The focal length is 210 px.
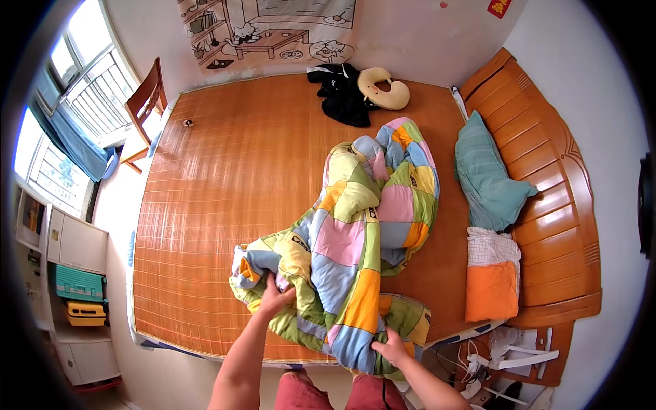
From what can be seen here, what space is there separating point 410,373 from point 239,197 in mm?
856

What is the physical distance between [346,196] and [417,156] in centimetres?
44.9

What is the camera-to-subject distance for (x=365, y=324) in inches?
17.28

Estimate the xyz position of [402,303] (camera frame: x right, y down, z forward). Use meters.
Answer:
(0.253, 0.359, 0.691)

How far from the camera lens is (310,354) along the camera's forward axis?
64.6 cm

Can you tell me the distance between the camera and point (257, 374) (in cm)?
29.9

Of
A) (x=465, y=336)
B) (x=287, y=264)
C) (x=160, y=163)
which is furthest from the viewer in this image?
(x=160, y=163)

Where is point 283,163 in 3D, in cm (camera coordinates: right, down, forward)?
(-22.4, -18.9, 89.5)

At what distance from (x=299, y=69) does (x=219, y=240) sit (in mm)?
1023

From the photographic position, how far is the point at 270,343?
0.640 metres

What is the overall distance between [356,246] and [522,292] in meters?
0.985

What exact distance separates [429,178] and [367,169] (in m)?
0.273

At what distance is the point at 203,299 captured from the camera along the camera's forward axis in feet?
2.160

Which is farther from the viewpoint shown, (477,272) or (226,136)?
(226,136)

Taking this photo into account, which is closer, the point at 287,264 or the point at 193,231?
the point at 287,264

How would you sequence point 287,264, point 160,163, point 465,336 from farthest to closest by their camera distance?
point 160,163 → point 465,336 → point 287,264

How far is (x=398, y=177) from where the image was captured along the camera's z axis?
2.514ft

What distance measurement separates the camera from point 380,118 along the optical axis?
103.8 cm

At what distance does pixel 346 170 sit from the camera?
0.730m

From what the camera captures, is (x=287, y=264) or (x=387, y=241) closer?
(x=287, y=264)

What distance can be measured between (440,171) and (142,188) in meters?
1.572

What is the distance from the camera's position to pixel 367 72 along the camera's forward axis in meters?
1.031

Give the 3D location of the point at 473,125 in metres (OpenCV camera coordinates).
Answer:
(0.794, -0.461, 0.945)
